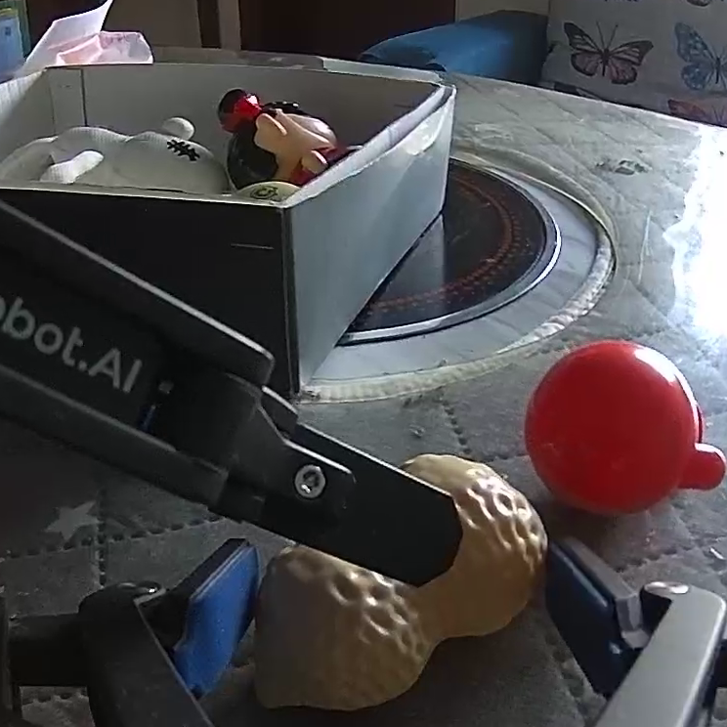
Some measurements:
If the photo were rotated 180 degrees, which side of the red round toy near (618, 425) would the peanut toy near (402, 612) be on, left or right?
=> Right.
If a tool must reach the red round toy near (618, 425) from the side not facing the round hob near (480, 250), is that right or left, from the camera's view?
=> Right.
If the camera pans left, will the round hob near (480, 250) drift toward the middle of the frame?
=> No.
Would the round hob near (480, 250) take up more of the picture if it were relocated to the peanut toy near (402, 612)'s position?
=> Yes.
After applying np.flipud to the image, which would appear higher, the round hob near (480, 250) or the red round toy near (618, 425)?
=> The red round toy.
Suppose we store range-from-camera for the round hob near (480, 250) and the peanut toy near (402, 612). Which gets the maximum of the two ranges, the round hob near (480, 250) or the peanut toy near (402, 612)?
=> The round hob.
